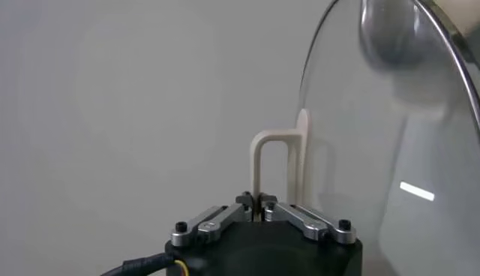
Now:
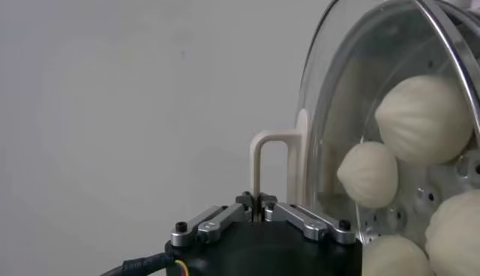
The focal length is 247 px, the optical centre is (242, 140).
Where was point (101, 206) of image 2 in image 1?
[132, 83]
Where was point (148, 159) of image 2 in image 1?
[181, 30]
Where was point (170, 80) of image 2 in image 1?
out of view
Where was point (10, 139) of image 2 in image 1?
[44, 11]
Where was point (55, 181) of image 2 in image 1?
[88, 57]
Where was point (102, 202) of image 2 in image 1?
[133, 78]
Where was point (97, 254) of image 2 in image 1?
[127, 135]
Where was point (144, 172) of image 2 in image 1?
[176, 45]
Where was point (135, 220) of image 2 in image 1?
[165, 99]
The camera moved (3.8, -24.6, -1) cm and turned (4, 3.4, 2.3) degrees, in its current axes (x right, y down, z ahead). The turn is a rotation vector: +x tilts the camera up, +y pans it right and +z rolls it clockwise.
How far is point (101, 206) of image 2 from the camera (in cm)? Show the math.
Same point in image 1: (132, 83)
Lens distortion: small
Corrected for the turn = (132, 83) rotated by (-4, -3.4, -2.3) degrees = (114, 104)
Parallax in y = 104 - 206 = -102 px
Pixels from centre = 104 - 140 = -36 px
Depth = (focal length * move down - pixels from centre * move ahead) / parallax = (247 * (-24.6) - (-36) * (-1)) / (-102) = (-6076.2 - 36) / (-102) = -6112.2 / (-102) = 59.9 cm
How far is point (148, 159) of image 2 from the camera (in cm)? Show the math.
Same point in image 1: (181, 30)
Lens distortion: small
Corrected for the turn = (181, 30) rotated by (-4, -3.4, -2.3) degrees = (163, 51)
Parallax in y = 51 - 159 = -108 px
Pixels from centre = 51 - 140 = -89 px
Depth = (focal length * move down - pixels from centre * move ahead) / parallax = (247 * (-24.6) - (-89) * (-1)) / (-108) = (-6076.2 - 89) / (-108) = -6165.2 / (-108) = 57.1 cm
